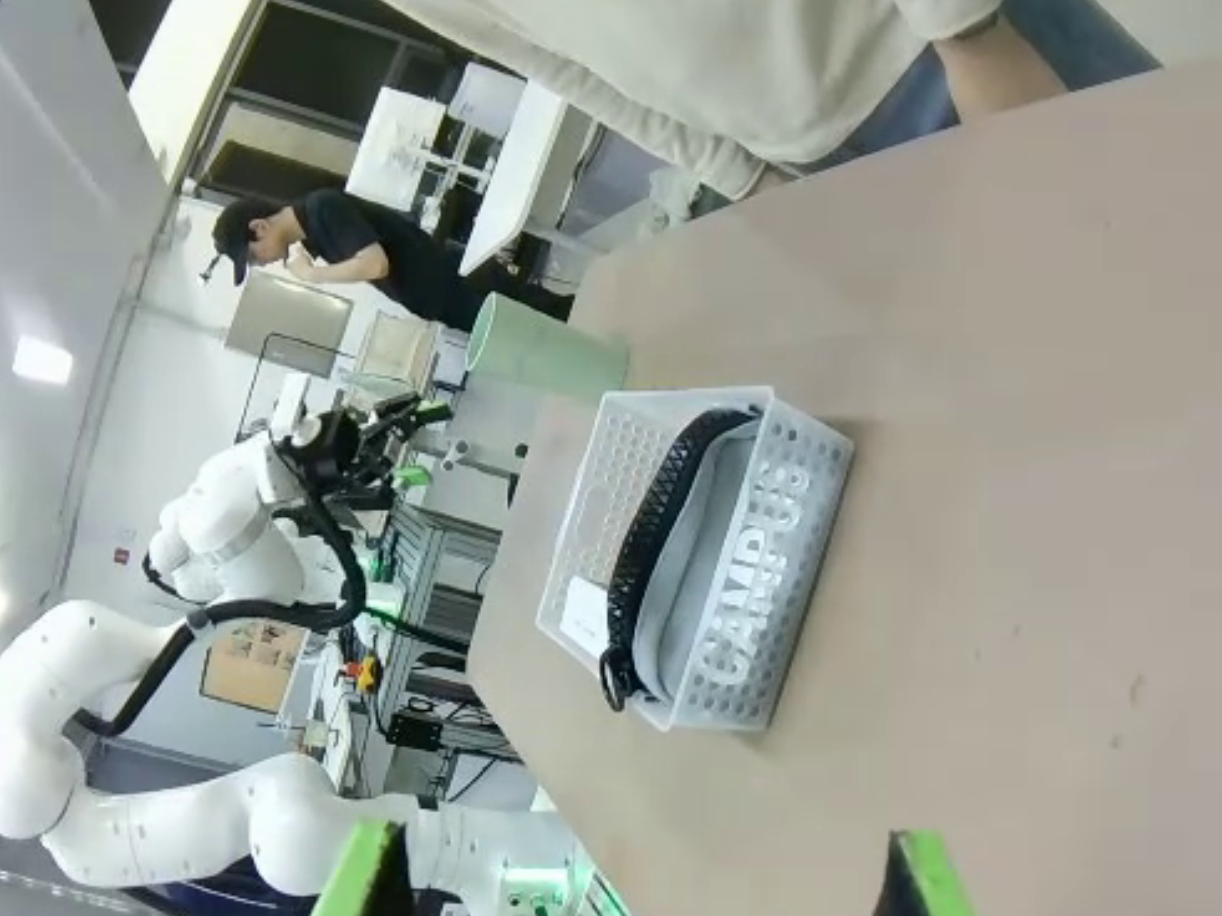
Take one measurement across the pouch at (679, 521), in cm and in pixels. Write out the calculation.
Real size ~ 20.2 cm
Endpoints: (619, 711), (715, 410)
Apparent size = sqrt((715 - 619)**2 + (711 - 410)**2) = 316 px
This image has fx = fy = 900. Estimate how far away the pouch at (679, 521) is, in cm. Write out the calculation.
Distance from the camera = focal length * real size / apparent size = 900 * 20.2 / 316 = 57.5 cm
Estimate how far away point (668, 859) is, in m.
0.63
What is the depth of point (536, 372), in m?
0.93
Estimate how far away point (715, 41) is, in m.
0.58
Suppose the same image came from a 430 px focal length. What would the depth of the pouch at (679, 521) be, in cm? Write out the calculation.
Distance from the camera = focal length * real size / apparent size = 430 * 20.2 / 316 = 27.5 cm
